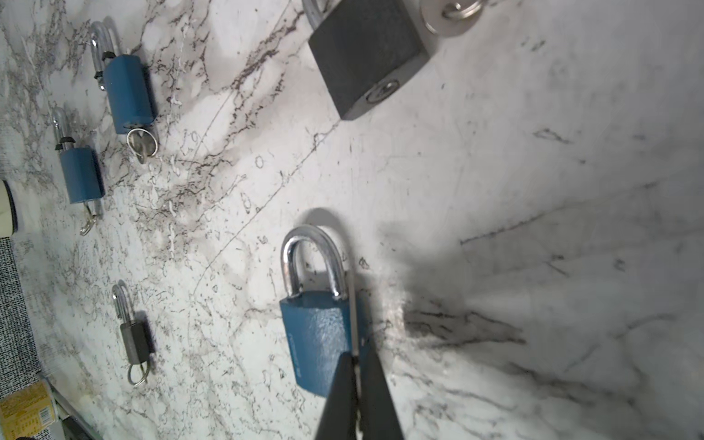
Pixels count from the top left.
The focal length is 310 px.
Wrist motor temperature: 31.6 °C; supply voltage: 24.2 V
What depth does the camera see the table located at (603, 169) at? 2.7 inches, roughly.
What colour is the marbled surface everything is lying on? White with grey veins
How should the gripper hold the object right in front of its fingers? Grip it firmly by the sides of its solid body so it doesn't twist or slip.
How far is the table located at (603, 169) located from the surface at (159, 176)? Best guess: 8.7 inches.
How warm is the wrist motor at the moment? The wrist motor is at 31.6 °C.
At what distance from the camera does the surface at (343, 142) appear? Roughly 4.4 inches.
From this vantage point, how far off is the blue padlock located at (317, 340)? Depth: 4.7 inches.
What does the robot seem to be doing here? Picking up a padlock
